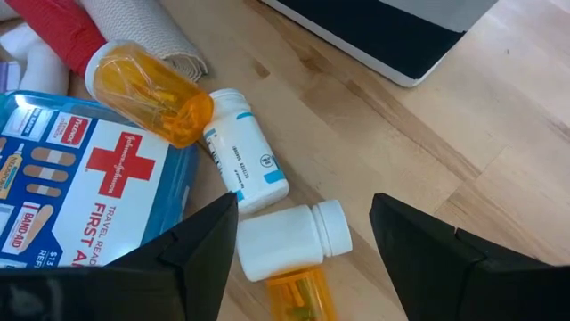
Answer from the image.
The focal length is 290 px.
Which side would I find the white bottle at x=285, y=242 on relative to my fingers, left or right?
Left.
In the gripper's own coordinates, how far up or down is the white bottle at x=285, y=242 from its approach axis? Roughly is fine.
58 mm down.
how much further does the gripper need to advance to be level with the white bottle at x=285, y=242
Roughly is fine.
Approx. 58 mm.
